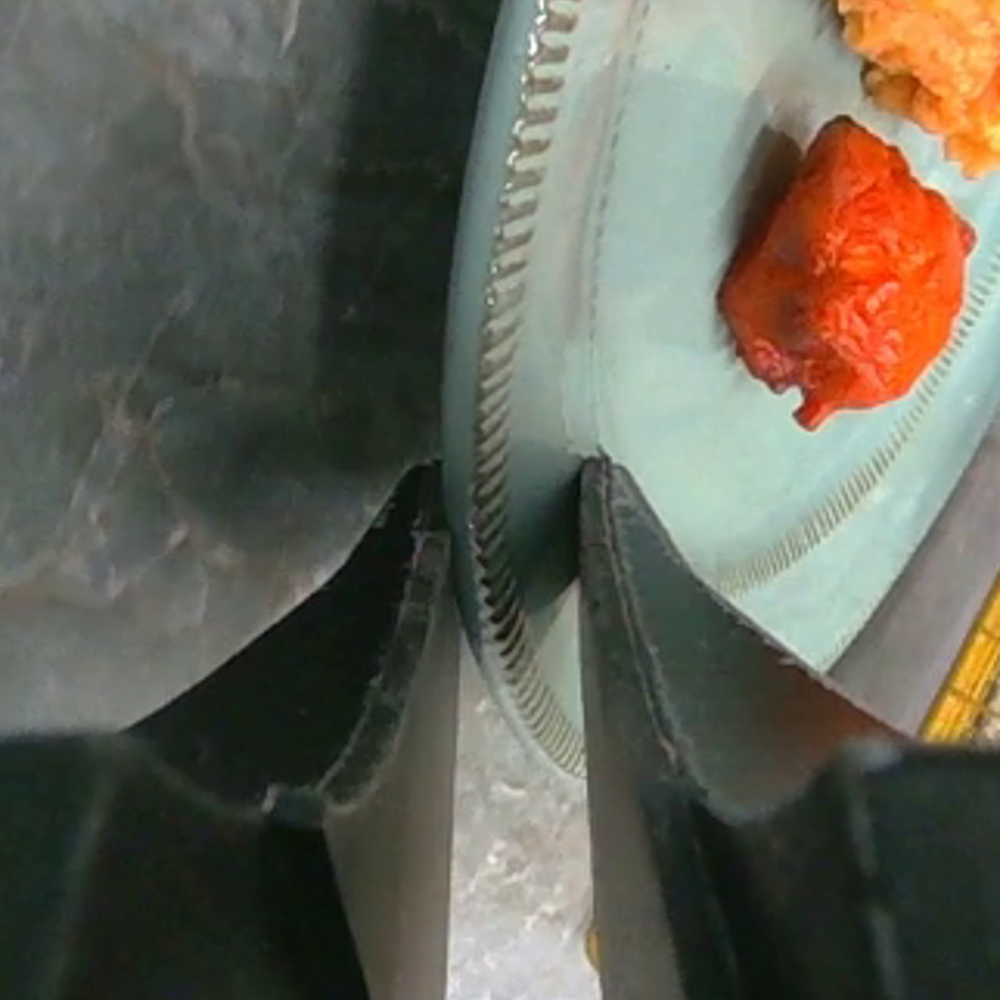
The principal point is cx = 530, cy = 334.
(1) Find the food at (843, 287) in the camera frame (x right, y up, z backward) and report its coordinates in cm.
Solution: (3.8, 0.6, -16.3)
